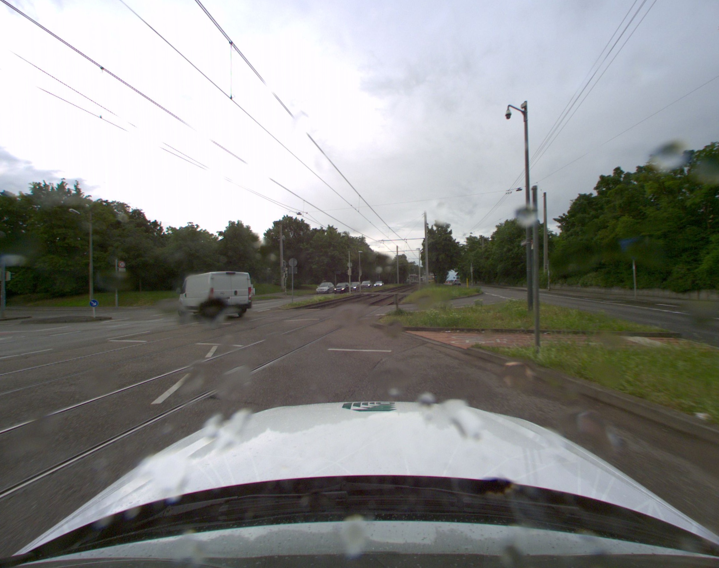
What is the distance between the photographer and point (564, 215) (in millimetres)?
32579

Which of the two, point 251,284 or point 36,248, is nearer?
point 251,284

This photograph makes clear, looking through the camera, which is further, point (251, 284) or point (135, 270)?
point (135, 270)

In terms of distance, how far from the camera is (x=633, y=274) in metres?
23.4

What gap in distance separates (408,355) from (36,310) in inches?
1562

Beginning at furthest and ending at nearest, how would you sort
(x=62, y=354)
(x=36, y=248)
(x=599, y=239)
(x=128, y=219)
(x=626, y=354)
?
(x=128, y=219)
(x=36, y=248)
(x=599, y=239)
(x=62, y=354)
(x=626, y=354)

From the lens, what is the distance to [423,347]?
7266 millimetres

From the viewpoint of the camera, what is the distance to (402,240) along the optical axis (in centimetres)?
4527

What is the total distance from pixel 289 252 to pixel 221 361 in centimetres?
5041

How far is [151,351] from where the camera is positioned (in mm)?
7913

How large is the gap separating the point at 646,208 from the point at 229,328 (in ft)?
91.0

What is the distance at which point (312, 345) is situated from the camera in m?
8.03

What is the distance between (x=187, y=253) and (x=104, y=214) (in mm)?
22721

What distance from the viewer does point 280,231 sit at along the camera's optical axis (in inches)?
1954

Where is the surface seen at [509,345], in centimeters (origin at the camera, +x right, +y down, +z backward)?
(277, 113, -593)

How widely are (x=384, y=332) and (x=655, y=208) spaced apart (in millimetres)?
21801

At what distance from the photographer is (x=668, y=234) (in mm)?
22160

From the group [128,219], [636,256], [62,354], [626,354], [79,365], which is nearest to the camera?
[626,354]

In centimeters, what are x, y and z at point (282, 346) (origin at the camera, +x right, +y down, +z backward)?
(-191, 155, -807)

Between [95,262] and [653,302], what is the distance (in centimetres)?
5229

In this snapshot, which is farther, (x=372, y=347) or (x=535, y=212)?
(x=372, y=347)

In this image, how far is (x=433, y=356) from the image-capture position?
21.2 feet

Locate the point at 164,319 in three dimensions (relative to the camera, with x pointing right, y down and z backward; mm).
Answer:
(-10195, 1819, -17040)
